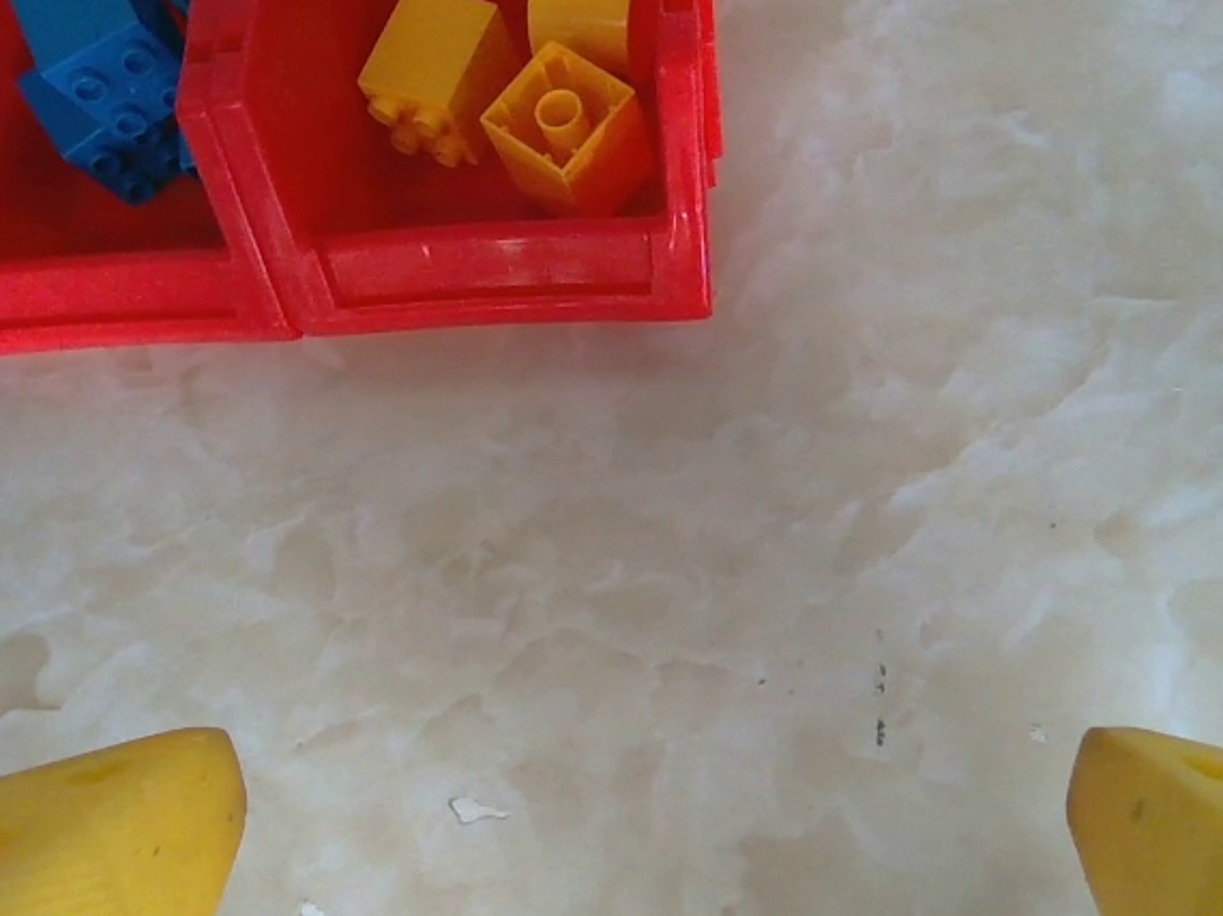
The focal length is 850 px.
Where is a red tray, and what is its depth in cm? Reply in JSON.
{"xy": [316, 230], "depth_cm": 23.3}
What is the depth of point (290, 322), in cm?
24.2
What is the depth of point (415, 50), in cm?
25.5
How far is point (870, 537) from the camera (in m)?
0.236
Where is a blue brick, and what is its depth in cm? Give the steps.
Position in the image: (101, 35)
Edge pixels: (45, 77), (160, 1)
Span in pixels = √((160 - 45)² + (77 - 1)²) = 138 px
Actual span ≈ 4.0 cm
Depth = focal length · actual span / span in pixels = 850 · 4.0 / 138 = 24.6 cm
